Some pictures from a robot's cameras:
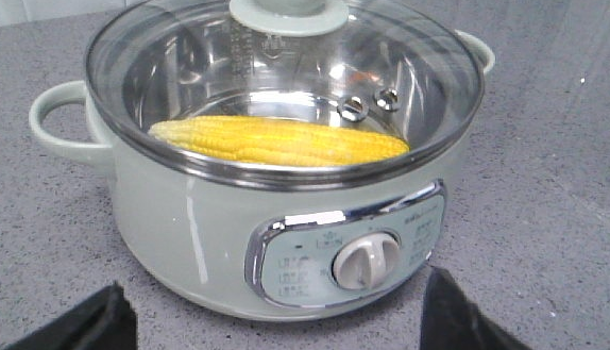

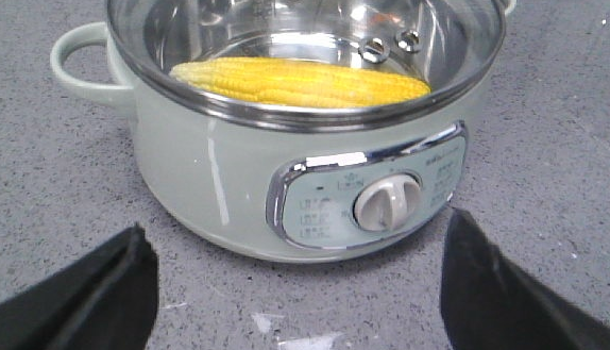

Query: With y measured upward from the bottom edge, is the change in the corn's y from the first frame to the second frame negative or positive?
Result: positive
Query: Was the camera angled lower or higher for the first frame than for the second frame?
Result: higher
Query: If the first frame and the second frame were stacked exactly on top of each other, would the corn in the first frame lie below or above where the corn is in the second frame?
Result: below
